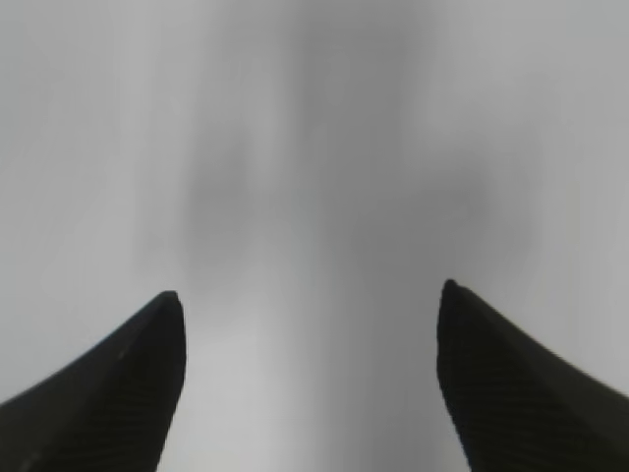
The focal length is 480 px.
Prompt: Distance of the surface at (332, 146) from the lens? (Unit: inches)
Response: 7.2in

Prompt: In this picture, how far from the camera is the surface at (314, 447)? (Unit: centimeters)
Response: 18.3cm

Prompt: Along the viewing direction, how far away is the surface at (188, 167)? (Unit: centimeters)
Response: 18.0cm

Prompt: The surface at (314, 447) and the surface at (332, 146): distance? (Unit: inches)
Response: 4.5in

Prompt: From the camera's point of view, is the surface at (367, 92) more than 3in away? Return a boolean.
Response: true

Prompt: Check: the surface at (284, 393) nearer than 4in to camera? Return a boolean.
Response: false

